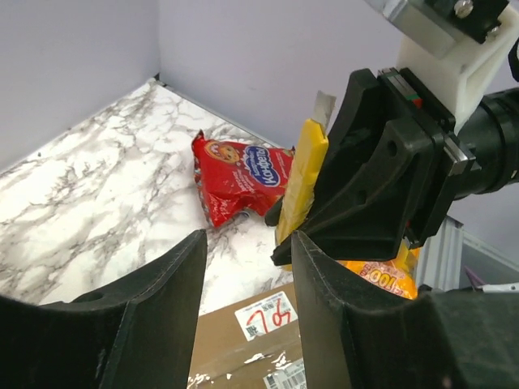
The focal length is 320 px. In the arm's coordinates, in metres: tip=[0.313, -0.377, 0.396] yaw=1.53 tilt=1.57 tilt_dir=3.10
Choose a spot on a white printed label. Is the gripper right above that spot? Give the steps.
White printed label: pixel (272, 312)
Where the gripper would land: (202, 369)
Gap right in the picture: about 0.084 m
Gap up in the picture: about 0.071 m
Picture right, in the arm's axes = (cos(yaw), sin(yaw)) = (cos(1.53), sin(1.53)) = (0.041, 0.999)
Picture up, in the arm's axes = (-sin(yaw), cos(yaw)) = (-0.999, 0.041)
Move = gap right * picture right + gap up * picture up = 0.084 * (0.041, 0.999) + 0.071 * (-0.999, 0.041) = (-0.067, 0.087) m
Target = tip + move = (0.313, -0.377) + (-0.067, 0.087) = (0.246, -0.290) m
Distance to move = sqrt((-0.067)^2 + 0.087^2) = 0.110 m
Lined up (within 0.02 m)? 0.110 >= 0.02, so no
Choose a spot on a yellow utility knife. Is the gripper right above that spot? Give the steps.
Yellow utility knife: pixel (312, 145)
Where the gripper would land: (202, 369)
Gap right in the picture: about 0.024 m
Gap up in the picture: about 0.035 m
Picture right, in the arm's axes = (cos(yaw), sin(yaw)) = (cos(1.53), sin(1.53)) = (0.041, 0.999)
Picture up, in the arm's axes = (-sin(yaw), cos(yaw)) = (-0.999, 0.041)
Move = gap right * picture right + gap up * picture up = 0.024 * (0.041, 0.999) + 0.035 * (-0.999, 0.041) = (-0.034, 0.025) m
Target = tip + move = (0.313, -0.377) + (-0.034, 0.025) = (0.279, -0.352) m
Distance to move = sqrt((-0.034)^2 + 0.025^2) = 0.042 m
Lined up (within 0.02 m)? 0.042 >= 0.02, so no
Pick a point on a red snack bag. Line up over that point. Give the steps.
Red snack bag: pixel (238, 176)
Where the gripper would land: (202, 369)
Gap right in the picture: about 0.028 m
Gap up in the picture: about 0.315 m
Picture right, in the arm's axes = (cos(yaw), sin(yaw)) = (cos(1.53), sin(1.53)) = (0.041, 0.999)
Picture up, in the arm's axes = (-sin(yaw), cos(yaw)) = (-0.999, 0.041)
Move = gap right * picture right + gap up * picture up = 0.028 * (0.041, 0.999) + 0.315 * (-0.999, 0.041) = (-0.314, 0.041) m
Target = tip + move = (0.313, -0.377) + (-0.314, 0.041) = (-0.001, -0.336) m
Distance to move = sqrt((-0.314)^2 + 0.041^2) = 0.317 m
Lined up already (within 0.02 m)? 0.317 >= 0.02, so no
